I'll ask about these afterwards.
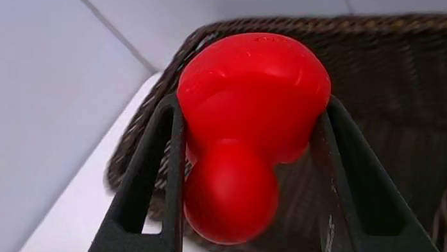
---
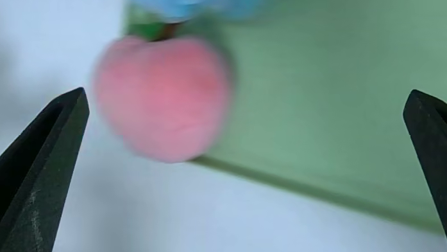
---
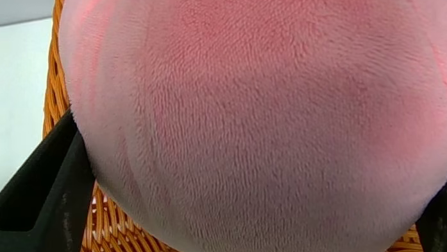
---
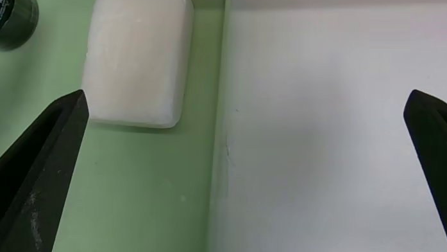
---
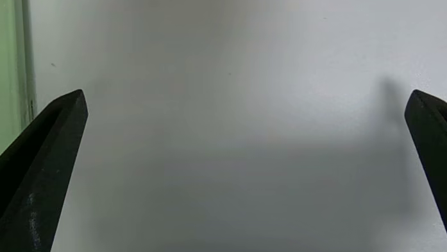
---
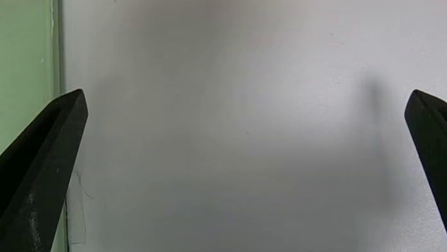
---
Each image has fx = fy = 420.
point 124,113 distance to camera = 18 cm
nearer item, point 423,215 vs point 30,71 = Point 423,215
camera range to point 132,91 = 18 cm
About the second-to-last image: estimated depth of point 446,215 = 10 cm
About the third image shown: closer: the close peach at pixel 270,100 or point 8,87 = The close peach at pixel 270,100
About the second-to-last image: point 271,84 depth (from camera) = 15 cm
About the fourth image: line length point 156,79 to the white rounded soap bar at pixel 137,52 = 2 cm
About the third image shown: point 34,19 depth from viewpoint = 35 cm
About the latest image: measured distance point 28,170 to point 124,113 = 9 cm
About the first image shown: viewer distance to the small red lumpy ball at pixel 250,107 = 11 cm
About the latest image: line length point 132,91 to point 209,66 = 4 cm
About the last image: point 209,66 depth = 18 cm
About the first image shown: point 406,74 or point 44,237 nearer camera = Point 406,74
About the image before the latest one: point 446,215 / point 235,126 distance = 7 cm
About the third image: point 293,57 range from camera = 7 cm
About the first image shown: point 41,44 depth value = 51 cm
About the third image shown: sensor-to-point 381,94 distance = 7 cm
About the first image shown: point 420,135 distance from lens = 36 cm
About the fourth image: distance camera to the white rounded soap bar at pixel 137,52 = 24 cm
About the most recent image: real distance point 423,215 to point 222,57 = 10 cm
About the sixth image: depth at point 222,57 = 18 cm
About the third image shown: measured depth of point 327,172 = 8 cm
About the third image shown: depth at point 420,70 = 7 cm
